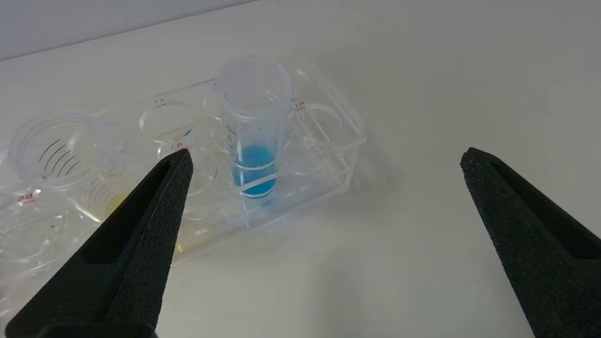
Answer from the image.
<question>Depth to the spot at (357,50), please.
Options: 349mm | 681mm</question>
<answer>349mm</answer>
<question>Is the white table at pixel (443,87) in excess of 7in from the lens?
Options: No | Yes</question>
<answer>Yes</answer>
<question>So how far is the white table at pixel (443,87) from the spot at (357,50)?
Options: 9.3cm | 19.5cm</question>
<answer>9.3cm</answer>
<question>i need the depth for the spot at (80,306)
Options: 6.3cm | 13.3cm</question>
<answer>6.3cm</answer>
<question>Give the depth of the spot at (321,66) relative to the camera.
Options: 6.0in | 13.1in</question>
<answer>13.1in</answer>
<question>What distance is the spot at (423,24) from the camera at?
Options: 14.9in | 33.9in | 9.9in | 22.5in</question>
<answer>14.9in</answer>
